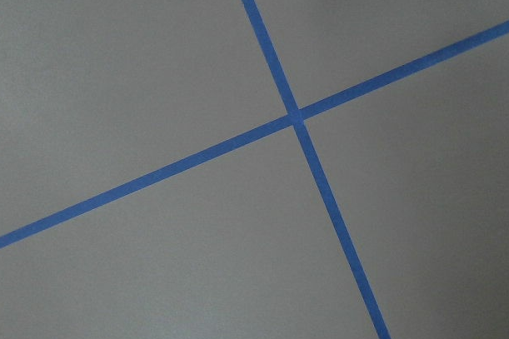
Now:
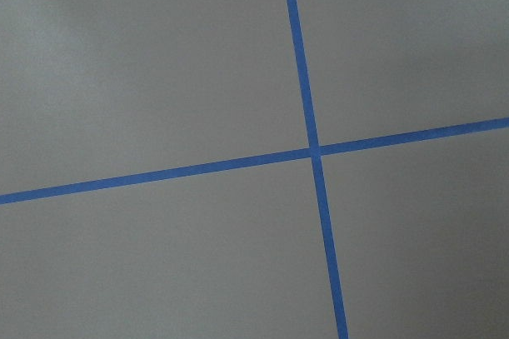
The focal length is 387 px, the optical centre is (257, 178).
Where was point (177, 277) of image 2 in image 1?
[179, 294]
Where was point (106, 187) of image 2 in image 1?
[69, 218]
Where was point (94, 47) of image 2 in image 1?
[0, 58]
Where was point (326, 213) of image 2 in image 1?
[325, 184]
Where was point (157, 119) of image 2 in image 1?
[102, 125]
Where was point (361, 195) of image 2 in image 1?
[359, 153]
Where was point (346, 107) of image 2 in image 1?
[319, 55]
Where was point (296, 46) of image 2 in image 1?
out of view
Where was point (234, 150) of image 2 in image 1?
[202, 139]
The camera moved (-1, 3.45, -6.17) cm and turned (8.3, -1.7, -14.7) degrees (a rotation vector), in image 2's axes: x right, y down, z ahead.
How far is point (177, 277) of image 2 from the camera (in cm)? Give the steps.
Same point in image 1: (179, 294)
Lens distortion: small
With the camera's turn undone = (179, 294) rotated by (-8.3, 1.7, 14.7) degrees = (152, 333)
Parallax in y = 333 - 277 = 56 px
Pixels from centre = 333 - 178 = 155 px
Depth = (focal length · move down - pixels from centre · move ahead) / parallax = (387 · 3.45 - 155 · (-6.17)) / 56 = (1335.15 - (-956.35)) / 56 = 2291.5 / 56 = 40.9 cm
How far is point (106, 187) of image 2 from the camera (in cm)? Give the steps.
Same point in image 1: (69, 218)
Lens distortion: small
With the camera's turn undone = (69, 218) rotated by (-8.3, 1.7, 14.7) degrees = (69, 226)
Parallax in y = 226 - 187 = 39 px
Pixels from centre = 226 - 178 = 48 px
Depth = (focal length · move down - pixels from centre · move ahead) / parallax = (387 · 3.45 - 48 · (-6.17)) / 39 = (1335.15 - (-296.16)) / 39 = 1631.31 / 39 = 41.8 cm
